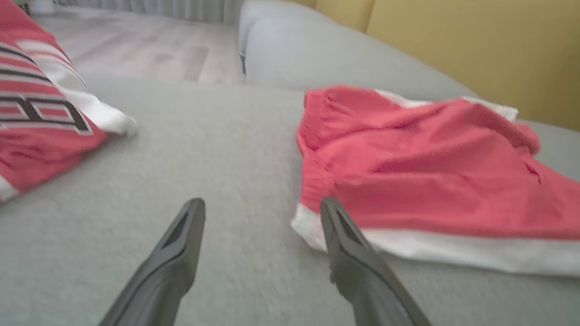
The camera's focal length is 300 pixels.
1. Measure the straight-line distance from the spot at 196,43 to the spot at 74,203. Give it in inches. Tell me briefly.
The spot at 196,43 and the spot at 74,203 are 97 inches apart.
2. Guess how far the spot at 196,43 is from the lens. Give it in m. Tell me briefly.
From the viewpoint of this photo, the spot at 196,43 is 2.35 metres away.
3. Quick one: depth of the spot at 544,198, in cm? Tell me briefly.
The z-distance from the camera to the spot at 544,198 is 26 centimetres.
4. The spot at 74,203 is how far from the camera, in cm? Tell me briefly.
The estimated depth of the spot at 74,203 from the camera is 18 centimetres.
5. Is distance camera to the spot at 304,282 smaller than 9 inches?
yes
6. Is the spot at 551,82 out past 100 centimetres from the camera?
no
